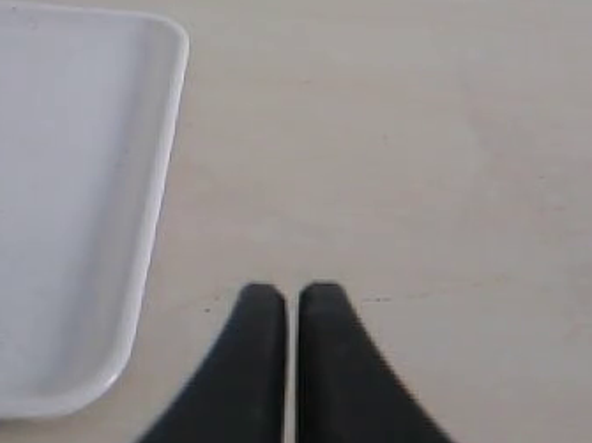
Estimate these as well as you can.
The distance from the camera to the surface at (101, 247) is 37 centimetres.
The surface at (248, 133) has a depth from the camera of 43 centimetres.
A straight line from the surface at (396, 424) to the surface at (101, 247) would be 30 centimetres long.
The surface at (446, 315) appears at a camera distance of 36 centimetres.
